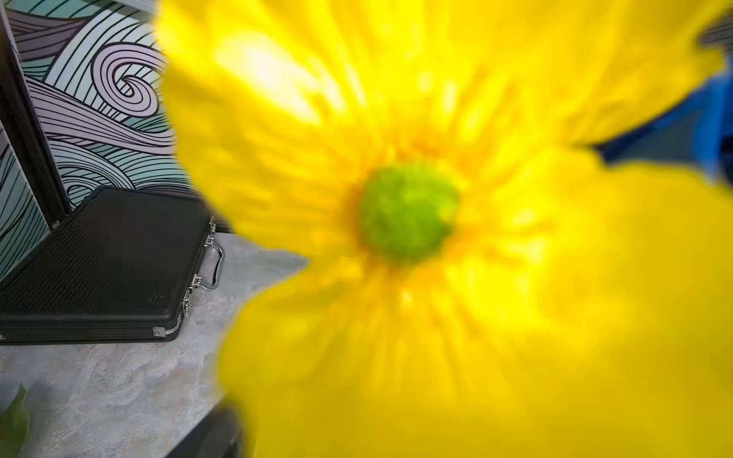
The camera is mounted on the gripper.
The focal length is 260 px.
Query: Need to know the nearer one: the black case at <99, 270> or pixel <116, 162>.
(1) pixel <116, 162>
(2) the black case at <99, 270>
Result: 2
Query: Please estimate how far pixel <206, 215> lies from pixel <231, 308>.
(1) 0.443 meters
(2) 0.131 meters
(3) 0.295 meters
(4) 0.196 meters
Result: 4
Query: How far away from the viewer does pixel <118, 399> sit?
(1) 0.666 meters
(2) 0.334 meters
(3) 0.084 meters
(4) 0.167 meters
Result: 2
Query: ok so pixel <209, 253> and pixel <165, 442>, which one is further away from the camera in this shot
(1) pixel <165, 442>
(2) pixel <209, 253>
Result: 2
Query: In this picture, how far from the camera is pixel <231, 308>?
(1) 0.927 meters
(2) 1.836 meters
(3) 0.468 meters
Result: 3
